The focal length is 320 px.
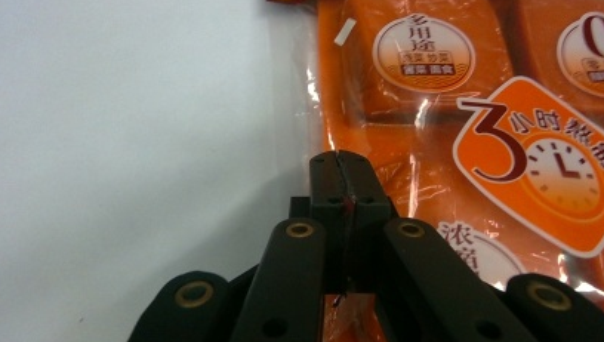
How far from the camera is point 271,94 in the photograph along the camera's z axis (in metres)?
0.12

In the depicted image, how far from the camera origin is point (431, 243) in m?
0.07

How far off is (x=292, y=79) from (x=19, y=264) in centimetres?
11.3

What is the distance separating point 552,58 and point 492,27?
24 millimetres

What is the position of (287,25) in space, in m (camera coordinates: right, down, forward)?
(-0.006, -0.063, 0.139)

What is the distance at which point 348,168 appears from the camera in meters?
0.09

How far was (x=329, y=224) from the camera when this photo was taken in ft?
0.26

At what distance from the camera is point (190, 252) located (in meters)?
0.11

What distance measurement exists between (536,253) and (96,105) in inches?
6.43

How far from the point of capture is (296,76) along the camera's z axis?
124 mm

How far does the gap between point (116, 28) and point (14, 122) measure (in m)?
0.06

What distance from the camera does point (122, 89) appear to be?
132mm

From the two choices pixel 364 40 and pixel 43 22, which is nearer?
pixel 364 40

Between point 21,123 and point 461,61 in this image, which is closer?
point 461,61

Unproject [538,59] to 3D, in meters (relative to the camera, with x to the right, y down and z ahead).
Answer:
(0.084, -0.039, 0.112)

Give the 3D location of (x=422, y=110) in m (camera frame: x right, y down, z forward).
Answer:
(0.038, -0.019, 0.100)

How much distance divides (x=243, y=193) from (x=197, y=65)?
6.0cm

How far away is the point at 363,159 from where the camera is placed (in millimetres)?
97

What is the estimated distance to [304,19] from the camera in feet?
0.45

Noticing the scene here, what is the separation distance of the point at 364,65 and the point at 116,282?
10.9 cm
